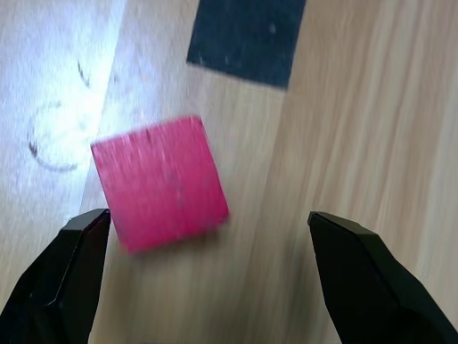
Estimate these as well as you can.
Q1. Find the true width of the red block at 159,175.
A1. 38 millimeters

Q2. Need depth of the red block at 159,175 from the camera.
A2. 120 millimeters

